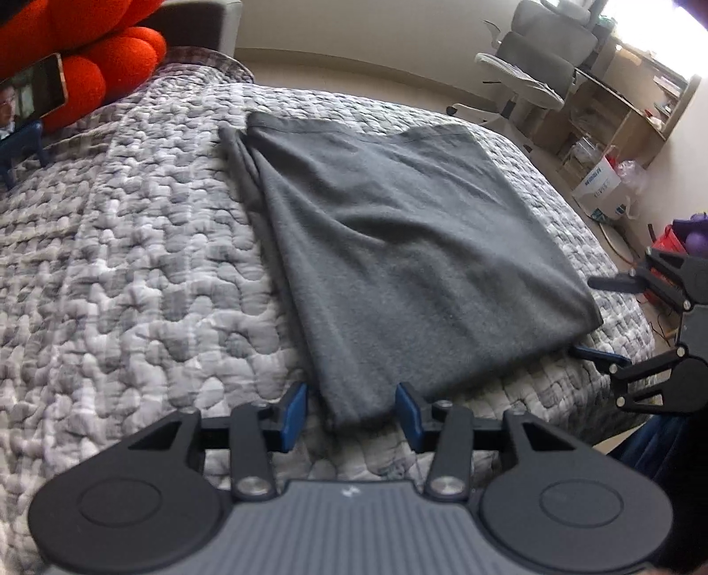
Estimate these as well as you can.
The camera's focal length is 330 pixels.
[request] i need the depth for the point at (92, 375)
Round it.
[reply] Depth: 0.14 m.
[request] Can you tell me which is farther away, the point at (450, 90) or the point at (267, 229)?
[reply] Probably the point at (450, 90).
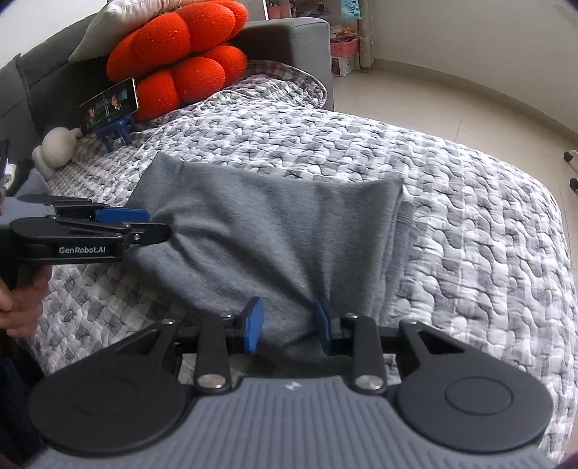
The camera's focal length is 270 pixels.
[request] i need the depth for the point at (494, 116)
Round it.
[reply] Depth: 1.22 m.
[request] Can you tell me which is farther away, the point at (161, 112) or the point at (152, 353)?
[reply] Probably the point at (161, 112).
